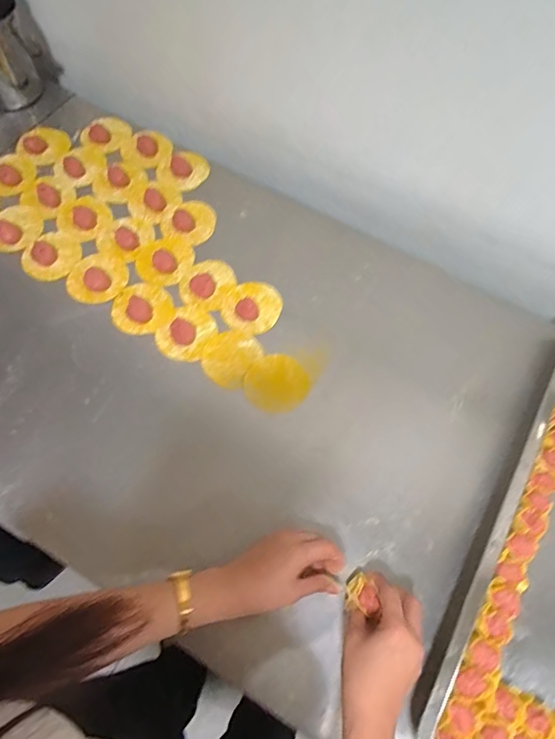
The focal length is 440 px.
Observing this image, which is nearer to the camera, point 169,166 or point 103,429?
point 103,429

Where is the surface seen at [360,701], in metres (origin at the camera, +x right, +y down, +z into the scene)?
(0.069, 0.277, 0.364)

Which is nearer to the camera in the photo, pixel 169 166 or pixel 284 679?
pixel 284 679

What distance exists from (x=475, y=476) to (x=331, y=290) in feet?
1.047

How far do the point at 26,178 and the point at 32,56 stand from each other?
21.5 centimetres

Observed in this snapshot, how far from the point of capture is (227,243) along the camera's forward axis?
2.221ft

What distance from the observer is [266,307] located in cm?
62.3

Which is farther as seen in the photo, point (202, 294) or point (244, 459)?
point (202, 294)

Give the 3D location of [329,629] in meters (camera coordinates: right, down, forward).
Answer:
(0.056, 0.282, 0.474)

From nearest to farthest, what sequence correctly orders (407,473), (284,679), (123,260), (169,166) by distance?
(284,679)
(407,473)
(123,260)
(169,166)

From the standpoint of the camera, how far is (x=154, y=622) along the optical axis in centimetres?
37.8

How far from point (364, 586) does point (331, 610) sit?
57 mm

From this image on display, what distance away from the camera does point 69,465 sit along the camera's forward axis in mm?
528

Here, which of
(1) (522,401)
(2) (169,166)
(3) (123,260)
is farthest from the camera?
(2) (169,166)

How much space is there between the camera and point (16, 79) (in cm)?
74.0

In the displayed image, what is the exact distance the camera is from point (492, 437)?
22.62 inches

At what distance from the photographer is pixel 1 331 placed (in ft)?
1.963

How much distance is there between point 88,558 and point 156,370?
0.778ft

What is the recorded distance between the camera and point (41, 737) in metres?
0.199

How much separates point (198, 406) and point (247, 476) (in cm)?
10.8

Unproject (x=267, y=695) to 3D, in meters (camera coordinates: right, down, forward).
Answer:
(-0.010, 0.335, 0.448)

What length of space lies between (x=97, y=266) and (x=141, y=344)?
0.499ft

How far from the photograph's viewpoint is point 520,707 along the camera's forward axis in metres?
0.424
